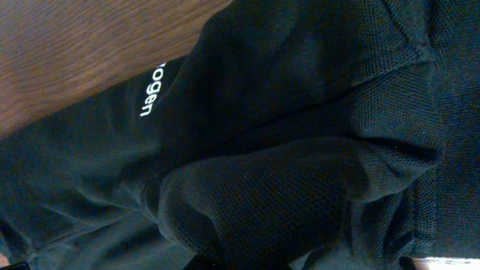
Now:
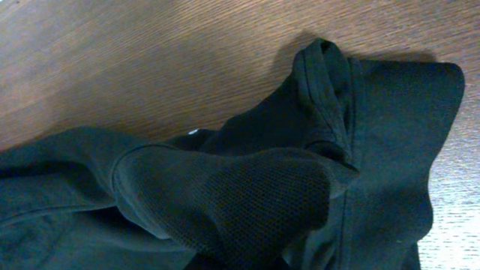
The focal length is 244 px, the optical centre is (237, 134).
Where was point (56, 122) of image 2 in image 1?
out of view
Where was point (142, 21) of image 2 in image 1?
out of view
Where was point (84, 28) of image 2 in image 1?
out of view
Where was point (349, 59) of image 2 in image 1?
out of view
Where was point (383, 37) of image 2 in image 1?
out of view
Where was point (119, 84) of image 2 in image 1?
out of view
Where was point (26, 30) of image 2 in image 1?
out of view
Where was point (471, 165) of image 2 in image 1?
out of view
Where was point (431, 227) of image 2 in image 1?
out of view
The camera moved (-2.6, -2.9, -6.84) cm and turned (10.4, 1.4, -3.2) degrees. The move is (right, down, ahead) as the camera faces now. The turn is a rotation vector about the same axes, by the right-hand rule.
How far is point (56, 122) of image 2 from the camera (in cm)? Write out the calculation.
Match in image 1: out of view, so can't triangulate
Depth by eye ≈ 32.1 cm
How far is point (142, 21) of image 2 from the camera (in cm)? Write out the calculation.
Match in image 1: out of view, so can't triangulate
Depth by eye ≈ 25.1 cm
